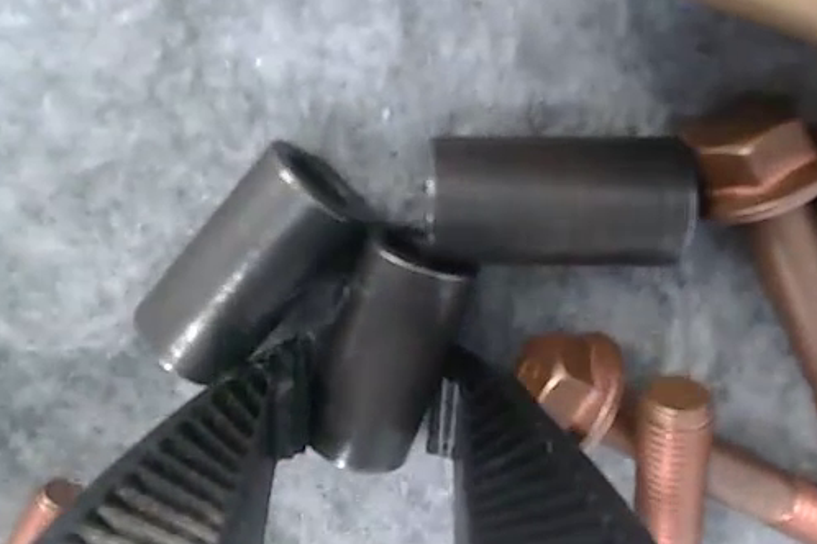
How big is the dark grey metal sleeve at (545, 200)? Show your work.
Actual span ≈ 3.5 cm
Opposite edges: (430, 200), (698, 200)
Span in pixels = 698 − 430 = 268 px
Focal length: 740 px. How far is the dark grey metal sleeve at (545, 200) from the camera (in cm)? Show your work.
Depth = focal length × actual span ÷ span in pixels = 740 × 3.5 ÷ 268 = 9.7 cm
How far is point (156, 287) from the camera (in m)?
0.109
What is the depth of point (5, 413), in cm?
12.7
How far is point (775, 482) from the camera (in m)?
0.118
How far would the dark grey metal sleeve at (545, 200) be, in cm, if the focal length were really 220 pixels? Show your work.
Depth = focal length × actual span ÷ span in pixels = 220 × 3.5 ÷ 268 = 2.9 cm
